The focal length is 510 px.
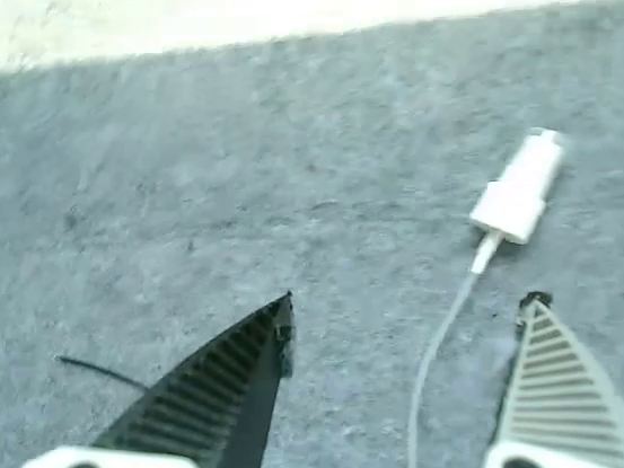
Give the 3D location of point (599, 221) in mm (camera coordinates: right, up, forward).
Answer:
(109, 5, 196)

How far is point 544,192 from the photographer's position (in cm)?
20.0

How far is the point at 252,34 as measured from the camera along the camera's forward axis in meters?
0.233

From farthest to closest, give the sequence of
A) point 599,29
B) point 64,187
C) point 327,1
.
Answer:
point 64,187 → point 327,1 → point 599,29

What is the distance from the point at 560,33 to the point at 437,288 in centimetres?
11.0

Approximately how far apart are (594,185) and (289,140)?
0.124 m

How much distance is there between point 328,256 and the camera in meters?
0.223

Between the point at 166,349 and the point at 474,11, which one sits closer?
the point at 474,11

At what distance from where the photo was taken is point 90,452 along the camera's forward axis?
0.078 m

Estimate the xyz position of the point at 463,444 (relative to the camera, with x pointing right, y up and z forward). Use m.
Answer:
(0.061, -0.086, 0.209)

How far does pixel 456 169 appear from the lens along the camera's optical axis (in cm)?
20.9

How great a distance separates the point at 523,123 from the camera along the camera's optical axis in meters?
0.203

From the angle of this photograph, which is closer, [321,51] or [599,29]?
[599,29]

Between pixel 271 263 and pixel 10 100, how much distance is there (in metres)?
0.168

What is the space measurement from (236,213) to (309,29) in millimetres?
88

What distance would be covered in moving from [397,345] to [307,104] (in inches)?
4.40

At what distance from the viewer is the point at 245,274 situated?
233mm

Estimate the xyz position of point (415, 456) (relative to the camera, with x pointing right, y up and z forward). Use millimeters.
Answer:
(43, -92, 213)

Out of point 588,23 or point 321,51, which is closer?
point 588,23

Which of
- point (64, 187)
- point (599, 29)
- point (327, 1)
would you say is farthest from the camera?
point (64, 187)

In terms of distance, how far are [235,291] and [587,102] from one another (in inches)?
6.48

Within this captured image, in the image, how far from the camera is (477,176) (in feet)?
0.680

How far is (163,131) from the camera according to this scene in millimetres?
244
